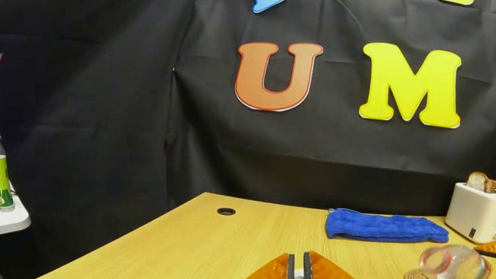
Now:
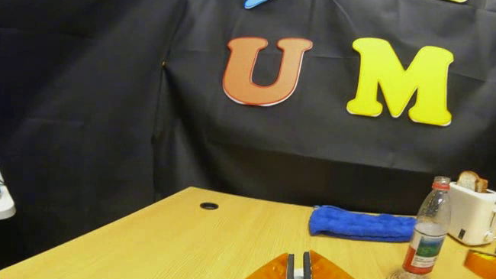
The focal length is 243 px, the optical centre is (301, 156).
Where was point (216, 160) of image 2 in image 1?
[230, 166]
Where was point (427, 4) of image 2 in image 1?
[434, 8]
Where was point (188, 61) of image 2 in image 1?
[199, 67]
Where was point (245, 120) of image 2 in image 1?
[258, 125]
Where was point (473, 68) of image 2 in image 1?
[480, 71]
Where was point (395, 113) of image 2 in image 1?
[406, 117]
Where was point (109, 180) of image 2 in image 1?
[123, 187]
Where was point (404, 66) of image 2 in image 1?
[414, 70]
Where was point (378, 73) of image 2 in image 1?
[389, 78]
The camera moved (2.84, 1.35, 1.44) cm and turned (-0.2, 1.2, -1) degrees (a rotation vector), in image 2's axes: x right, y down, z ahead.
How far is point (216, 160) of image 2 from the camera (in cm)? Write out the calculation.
In image 1: (230, 166)
Lens distortion: small
Without the rotation = (230, 166) rotated by (0.2, -1.2, 1) degrees = (224, 164)
Parallax in x = 224 - 216 = 8 px, too small to triangulate
Depth ≈ 78.6 cm
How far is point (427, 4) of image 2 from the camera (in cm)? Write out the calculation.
In image 1: (434, 8)
Lens distortion: too large to triangulate
Depth ≈ 66.2 cm
